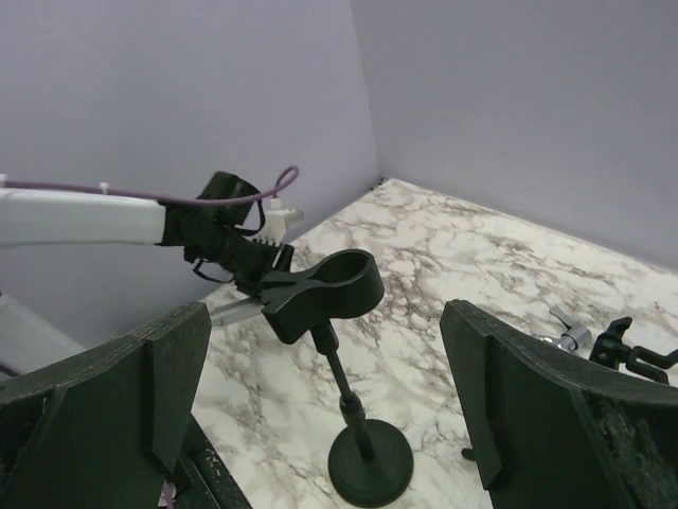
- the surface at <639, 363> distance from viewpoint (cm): 28.8
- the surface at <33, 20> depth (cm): 57.5
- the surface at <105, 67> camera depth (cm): 64.7
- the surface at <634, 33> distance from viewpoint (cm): 55.8
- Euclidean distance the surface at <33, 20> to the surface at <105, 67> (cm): 9.8
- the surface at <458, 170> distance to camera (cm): 92.8
